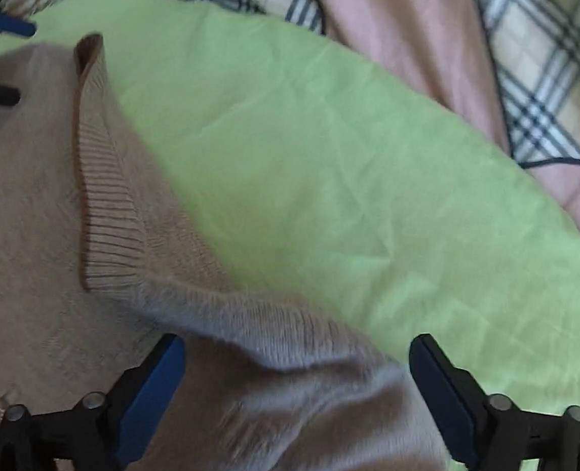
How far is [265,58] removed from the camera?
19.3 cm

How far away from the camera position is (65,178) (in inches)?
5.10

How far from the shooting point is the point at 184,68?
0.180 metres

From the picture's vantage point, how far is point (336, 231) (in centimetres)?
13.8

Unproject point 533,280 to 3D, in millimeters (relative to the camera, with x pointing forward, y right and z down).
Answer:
(129, 131, 22)

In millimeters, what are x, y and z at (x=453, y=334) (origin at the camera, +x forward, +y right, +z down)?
(114, 69, 41)

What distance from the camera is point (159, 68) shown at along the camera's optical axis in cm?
17.8

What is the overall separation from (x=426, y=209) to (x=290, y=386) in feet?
0.352

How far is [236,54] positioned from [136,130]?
93 millimetres

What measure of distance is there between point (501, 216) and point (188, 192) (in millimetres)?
168

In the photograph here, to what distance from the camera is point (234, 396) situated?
0.314 feet

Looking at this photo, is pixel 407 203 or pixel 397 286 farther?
pixel 407 203

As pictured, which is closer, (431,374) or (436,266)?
(431,374)

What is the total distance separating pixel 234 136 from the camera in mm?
156

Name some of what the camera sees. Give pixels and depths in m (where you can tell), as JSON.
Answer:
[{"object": "green cloth", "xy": [350, 161], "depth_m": 0.158}, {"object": "collar", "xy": [107, 171]}]

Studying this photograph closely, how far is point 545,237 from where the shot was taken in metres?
0.144

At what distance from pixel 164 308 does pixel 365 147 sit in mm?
130

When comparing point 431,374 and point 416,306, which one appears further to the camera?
point 416,306
